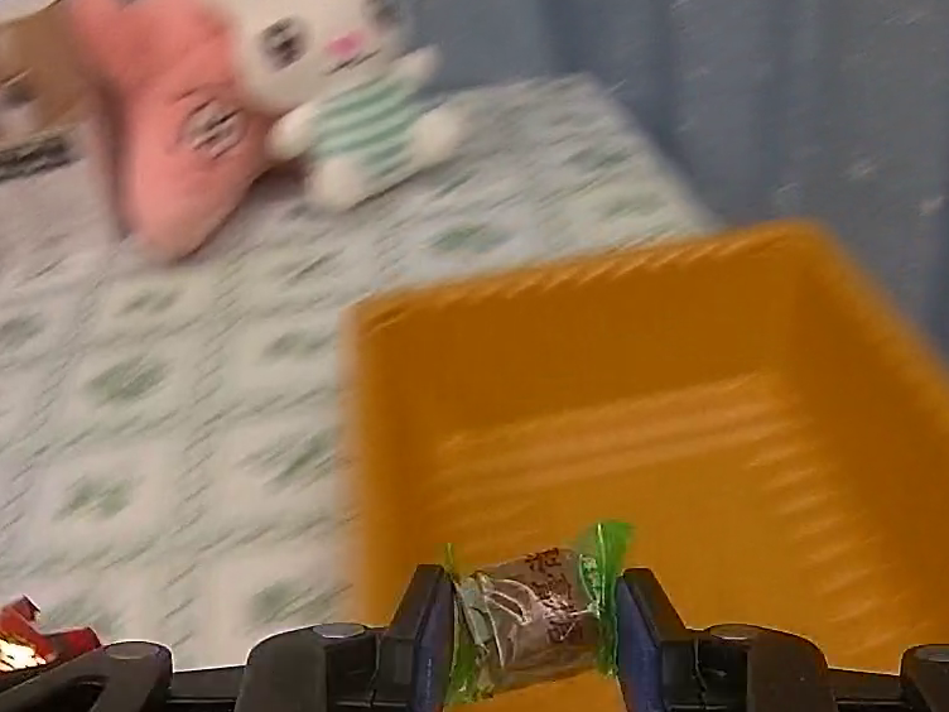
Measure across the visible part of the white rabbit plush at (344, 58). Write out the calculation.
Actual size ≈ 11.3 cm
Endpoints: (249, 102), (403, 32)
Size in the image = sqrt((403 - 249)^2 + (102 - 32)^2) = 169 px
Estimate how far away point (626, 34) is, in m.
0.84
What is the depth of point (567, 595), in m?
0.14
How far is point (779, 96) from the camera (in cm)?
86.6
